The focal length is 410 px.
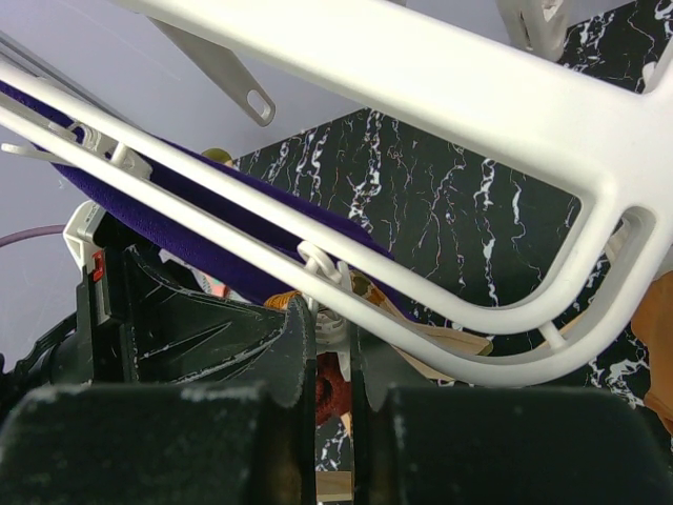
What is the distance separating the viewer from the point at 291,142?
2.958 ft

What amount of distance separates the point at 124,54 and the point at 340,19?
828mm

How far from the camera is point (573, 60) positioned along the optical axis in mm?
571

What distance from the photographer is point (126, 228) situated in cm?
27.8

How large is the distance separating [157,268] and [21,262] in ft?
2.310

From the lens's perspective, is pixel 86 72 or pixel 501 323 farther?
pixel 86 72

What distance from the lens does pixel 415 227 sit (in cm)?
61.0

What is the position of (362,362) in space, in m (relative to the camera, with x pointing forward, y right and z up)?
(0.091, 0.005, -0.023)

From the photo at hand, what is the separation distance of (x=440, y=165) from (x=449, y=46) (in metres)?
0.559

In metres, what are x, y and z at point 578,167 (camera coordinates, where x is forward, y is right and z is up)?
(0.092, 0.054, 0.020)

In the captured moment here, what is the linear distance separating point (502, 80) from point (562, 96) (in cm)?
1.4

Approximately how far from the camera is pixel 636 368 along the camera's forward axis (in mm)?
389

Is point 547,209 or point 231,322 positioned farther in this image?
point 547,209

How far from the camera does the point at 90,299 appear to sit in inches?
8.94

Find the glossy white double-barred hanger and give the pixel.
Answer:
(442, 79)

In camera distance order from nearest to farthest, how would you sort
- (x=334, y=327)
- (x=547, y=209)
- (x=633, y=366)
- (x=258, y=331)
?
(x=334, y=327)
(x=258, y=331)
(x=633, y=366)
(x=547, y=209)

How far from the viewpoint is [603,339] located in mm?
103

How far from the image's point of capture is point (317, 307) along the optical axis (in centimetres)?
13.2
